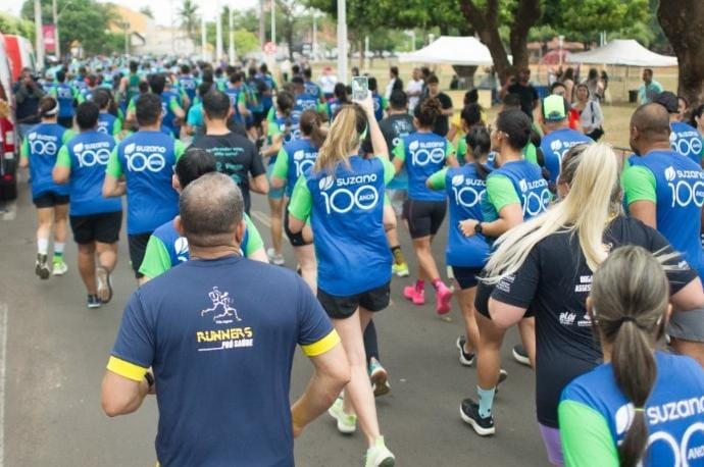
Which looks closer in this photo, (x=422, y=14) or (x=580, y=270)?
(x=580, y=270)

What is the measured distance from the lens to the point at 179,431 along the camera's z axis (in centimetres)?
284

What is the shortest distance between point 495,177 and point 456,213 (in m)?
1.11

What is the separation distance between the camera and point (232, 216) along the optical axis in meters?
2.94

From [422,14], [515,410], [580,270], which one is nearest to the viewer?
[580,270]

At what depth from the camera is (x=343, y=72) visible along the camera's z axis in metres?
17.8

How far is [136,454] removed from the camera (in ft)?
17.4

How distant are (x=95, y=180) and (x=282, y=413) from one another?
533 cm

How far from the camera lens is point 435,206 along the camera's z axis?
8.04 m

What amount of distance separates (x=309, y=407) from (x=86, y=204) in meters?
5.11

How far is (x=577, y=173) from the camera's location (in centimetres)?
347

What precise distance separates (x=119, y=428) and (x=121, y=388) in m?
3.10

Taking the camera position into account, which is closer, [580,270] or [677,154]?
[580,270]

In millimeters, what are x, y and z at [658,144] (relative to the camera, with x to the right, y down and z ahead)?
(1745, -508, 4973)

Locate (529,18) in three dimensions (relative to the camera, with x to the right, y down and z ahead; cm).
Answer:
(359, -436, 1772)

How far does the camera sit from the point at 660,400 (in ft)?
7.44

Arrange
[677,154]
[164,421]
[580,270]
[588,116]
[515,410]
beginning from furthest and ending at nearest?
[588,116] > [515,410] > [677,154] > [580,270] > [164,421]

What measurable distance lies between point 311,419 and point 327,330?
46cm

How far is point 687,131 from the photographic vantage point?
728 cm

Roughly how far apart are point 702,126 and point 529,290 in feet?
16.7

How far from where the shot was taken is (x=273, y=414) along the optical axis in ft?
9.48

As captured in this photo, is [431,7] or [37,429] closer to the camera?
[37,429]

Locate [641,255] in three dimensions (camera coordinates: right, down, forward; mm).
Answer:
(783, 59, 2365)
